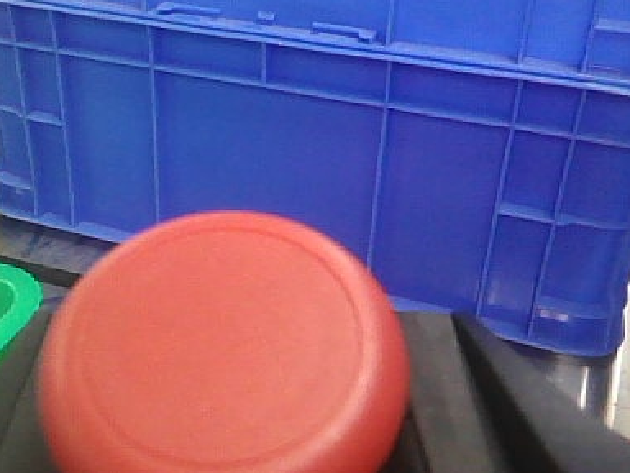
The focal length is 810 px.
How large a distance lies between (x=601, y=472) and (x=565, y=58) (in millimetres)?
344

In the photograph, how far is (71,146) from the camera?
1.677ft

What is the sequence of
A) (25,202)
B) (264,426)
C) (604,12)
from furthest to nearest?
1. (25,202)
2. (604,12)
3. (264,426)

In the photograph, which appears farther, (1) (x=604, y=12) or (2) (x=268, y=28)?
(2) (x=268, y=28)

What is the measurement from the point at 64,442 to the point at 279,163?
39.4cm

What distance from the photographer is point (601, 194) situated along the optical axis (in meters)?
0.42

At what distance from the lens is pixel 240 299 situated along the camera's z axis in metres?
0.09

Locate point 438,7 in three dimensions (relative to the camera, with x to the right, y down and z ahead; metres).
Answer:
(0.061, -0.113, 0.398)

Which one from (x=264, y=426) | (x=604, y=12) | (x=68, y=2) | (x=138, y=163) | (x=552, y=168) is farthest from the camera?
(x=138, y=163)

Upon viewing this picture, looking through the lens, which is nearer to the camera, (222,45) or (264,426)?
(264,426)

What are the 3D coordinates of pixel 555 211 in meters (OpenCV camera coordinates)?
(0.124, -0.014, 0.432)

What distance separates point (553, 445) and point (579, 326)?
398 mm

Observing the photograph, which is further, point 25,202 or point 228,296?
point 25,202

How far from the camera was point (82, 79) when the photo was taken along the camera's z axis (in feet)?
1.58

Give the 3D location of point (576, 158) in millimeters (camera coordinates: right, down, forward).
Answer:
(130, -40, 416)

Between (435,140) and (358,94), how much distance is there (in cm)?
4.7

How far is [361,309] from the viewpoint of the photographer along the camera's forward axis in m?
0.09

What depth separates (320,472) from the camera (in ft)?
0.27

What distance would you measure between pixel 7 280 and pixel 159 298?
1.300 feet

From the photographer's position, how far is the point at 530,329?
472mm

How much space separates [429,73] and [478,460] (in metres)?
0.34

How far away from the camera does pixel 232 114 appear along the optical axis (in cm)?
46.2

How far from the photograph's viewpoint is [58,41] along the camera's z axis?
1.544 ft
